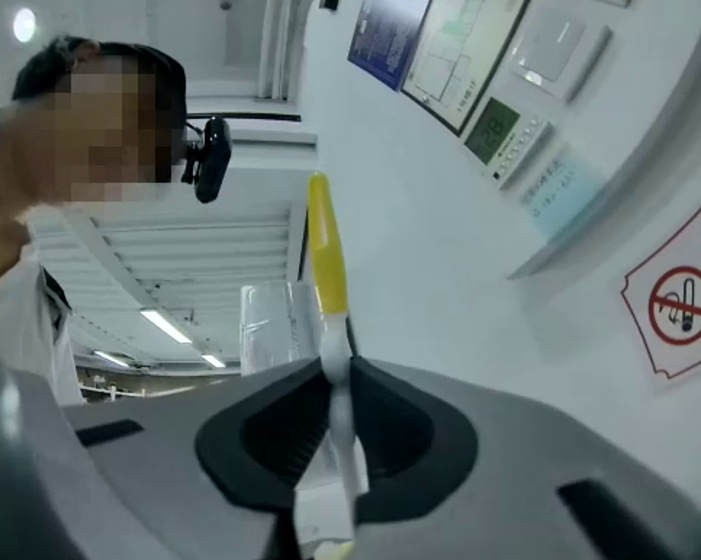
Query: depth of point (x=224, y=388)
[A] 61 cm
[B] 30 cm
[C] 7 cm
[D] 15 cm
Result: [C]
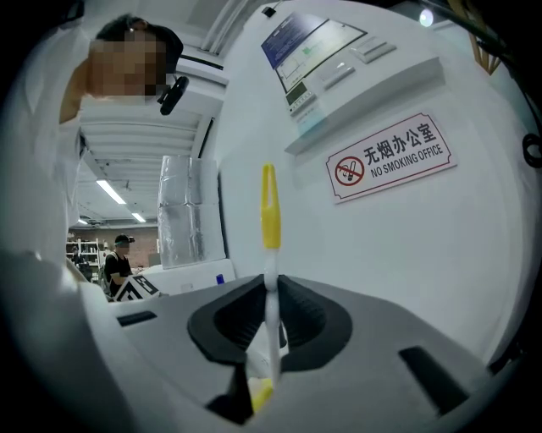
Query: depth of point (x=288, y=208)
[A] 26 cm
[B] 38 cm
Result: [B]
